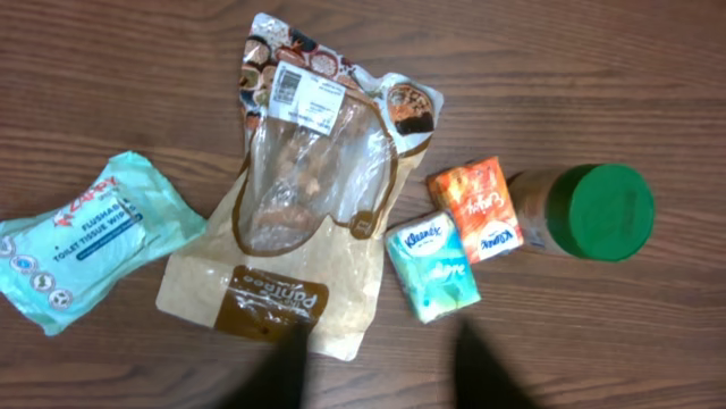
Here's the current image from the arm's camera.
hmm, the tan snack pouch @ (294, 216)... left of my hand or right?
left

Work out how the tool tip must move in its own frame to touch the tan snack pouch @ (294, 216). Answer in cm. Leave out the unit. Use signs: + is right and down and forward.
[-5.0, 5.0, 16.1]

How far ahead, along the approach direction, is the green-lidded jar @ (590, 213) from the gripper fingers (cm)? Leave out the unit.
14.1

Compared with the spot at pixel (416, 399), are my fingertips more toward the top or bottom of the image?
top

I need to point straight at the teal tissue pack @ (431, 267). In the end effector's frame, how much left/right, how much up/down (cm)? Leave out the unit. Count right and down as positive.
[5.1, 9.3]

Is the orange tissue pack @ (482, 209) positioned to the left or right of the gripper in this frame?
right

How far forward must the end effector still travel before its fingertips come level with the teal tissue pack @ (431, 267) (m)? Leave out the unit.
0.160

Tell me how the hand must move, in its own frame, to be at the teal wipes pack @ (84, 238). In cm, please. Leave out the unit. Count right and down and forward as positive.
[-18.0, 5.0, 13.0]

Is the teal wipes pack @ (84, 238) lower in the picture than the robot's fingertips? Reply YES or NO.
NO

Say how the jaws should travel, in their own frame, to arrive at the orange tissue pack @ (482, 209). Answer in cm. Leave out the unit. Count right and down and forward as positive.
[9.2, 5.6, 18.5]

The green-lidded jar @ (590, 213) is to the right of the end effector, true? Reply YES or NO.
YES

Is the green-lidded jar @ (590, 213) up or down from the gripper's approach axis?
down

